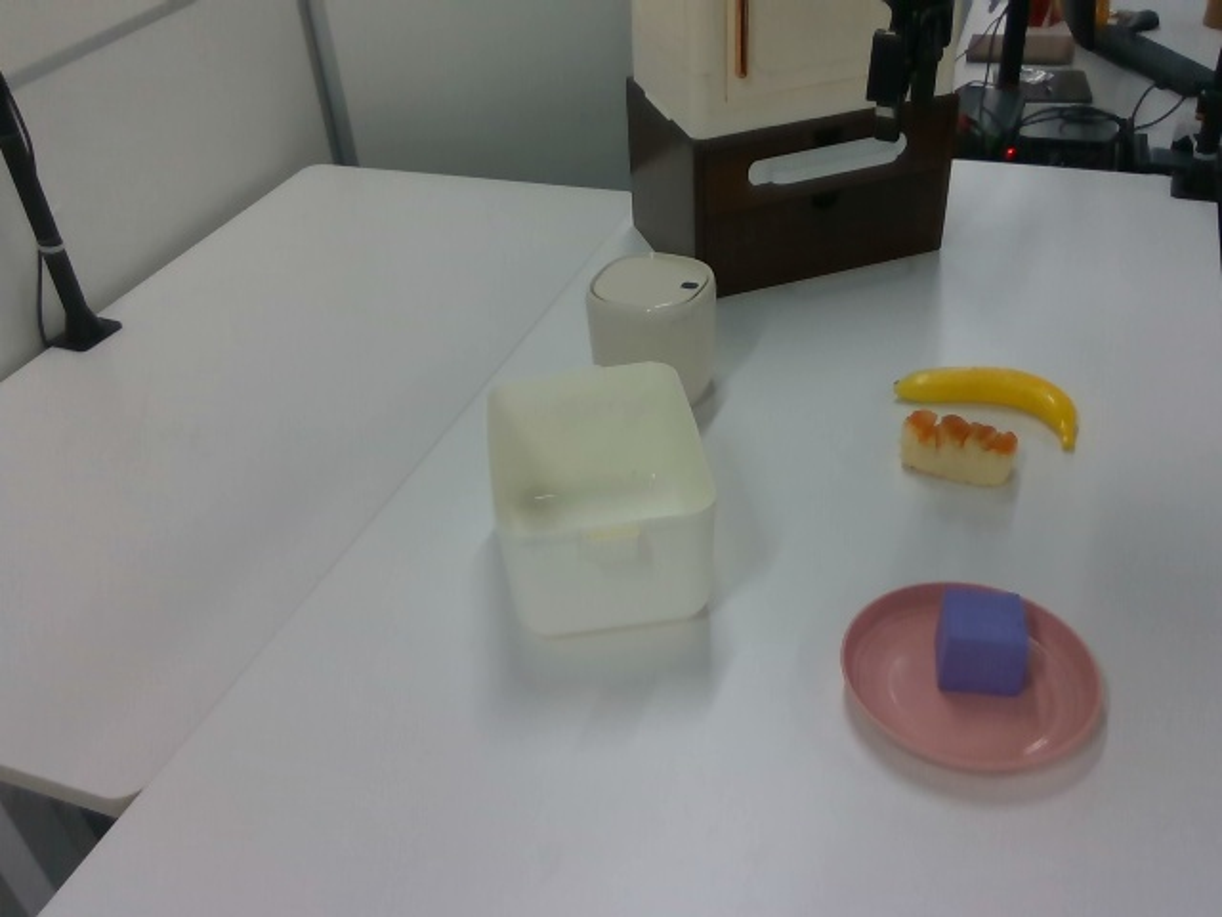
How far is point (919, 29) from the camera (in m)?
1.02
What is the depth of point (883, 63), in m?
1.00
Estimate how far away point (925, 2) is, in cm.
98.7
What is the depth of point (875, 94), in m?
1.02
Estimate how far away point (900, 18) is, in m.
1.00
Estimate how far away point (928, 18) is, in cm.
103.3
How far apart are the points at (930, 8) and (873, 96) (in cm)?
8.3
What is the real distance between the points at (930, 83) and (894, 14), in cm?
12.3
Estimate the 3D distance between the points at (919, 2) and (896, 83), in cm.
6.7
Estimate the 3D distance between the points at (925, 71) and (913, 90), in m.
0.02
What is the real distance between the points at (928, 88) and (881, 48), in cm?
13.8
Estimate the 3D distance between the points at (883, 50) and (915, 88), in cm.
13.8
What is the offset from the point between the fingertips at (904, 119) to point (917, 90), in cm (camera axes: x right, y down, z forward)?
1.9, -3.4, 2.3
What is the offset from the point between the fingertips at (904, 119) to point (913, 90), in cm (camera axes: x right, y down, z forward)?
1.5, -3.5, 2.5
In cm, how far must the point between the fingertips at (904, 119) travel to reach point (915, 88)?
4.6
